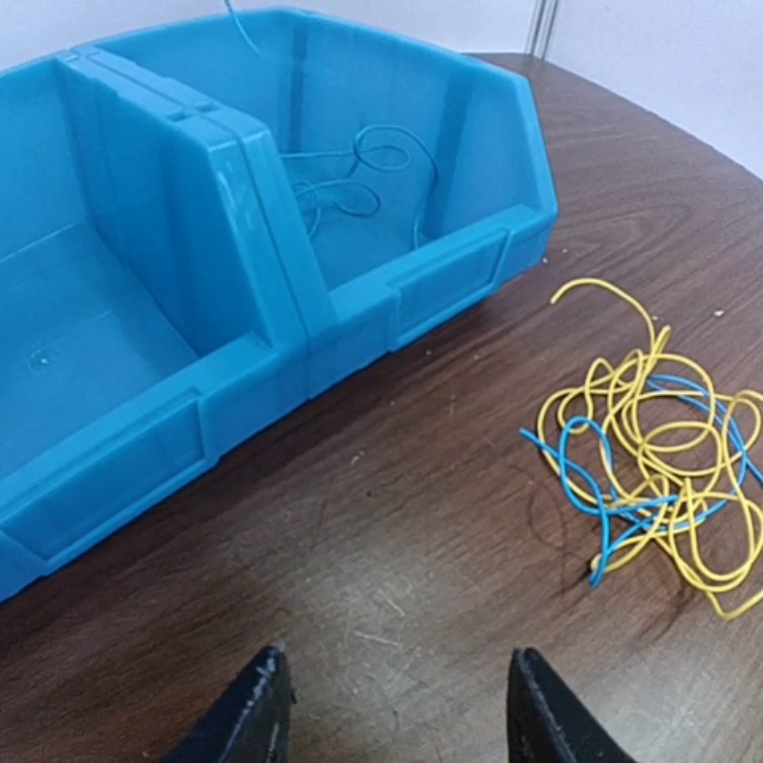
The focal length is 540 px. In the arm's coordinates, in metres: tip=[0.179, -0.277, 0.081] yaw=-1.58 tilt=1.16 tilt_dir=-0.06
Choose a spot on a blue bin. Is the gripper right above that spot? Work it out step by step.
Blue bin: at (120, 277)
Going straight down, the gripper lands at: (369, 720)
Error right in the picture ≈ -0.144 m
Error up in the picture ≈ 0.196 m
Picture right, in the arm's axes = (cos(yaw), sin(yaw)) = (cos(-1.58), sin(-1.58)) = (-0.009, -1.000)
Picture up, in the arm's axes = (-sin(yaw), cos(yaw)) = (1.000, -0.009)
Move = error right × picture right + error up × picture up = -0.144 × (-0.009, -1.000) + 0.196 × (1.000, -0.009) = (0.197, 0.142) m
Target = tip + move = (0.179, -0.277) + (0.197, 0.142) = (0.376, -0.135) m
Distance to move = √(0.197² + 0.142²) = 0.243 m
Lined up (within 0.02 m)? 0.243 ≥ 0.02, so no
